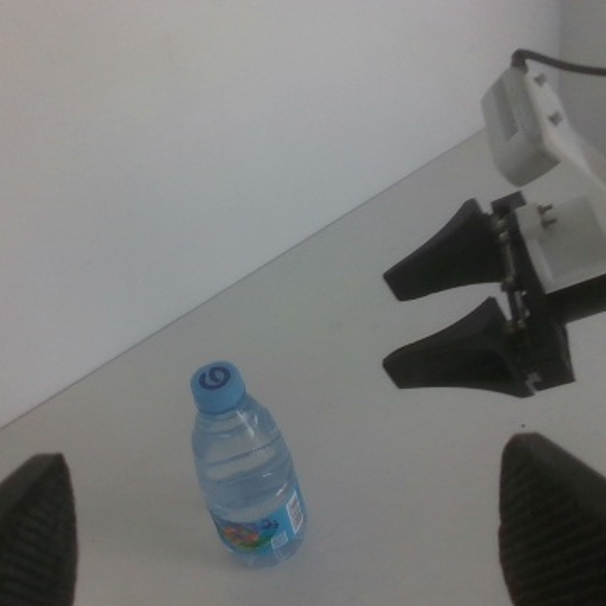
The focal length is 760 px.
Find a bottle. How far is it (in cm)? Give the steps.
Location: (248, 482)
Endpoints: (199, 476), (288, 451)
Apparent span = √((288 - 199)² + (476 - 451)²) = 92 px
Real span ≈ 6.0 cm
Distance from the camera = focal length · real span / apparent span = 760 · 6.0 / 92 = 49.6 cm
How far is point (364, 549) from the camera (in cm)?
53.6
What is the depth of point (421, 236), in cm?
80.6
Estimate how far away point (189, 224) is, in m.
0.741
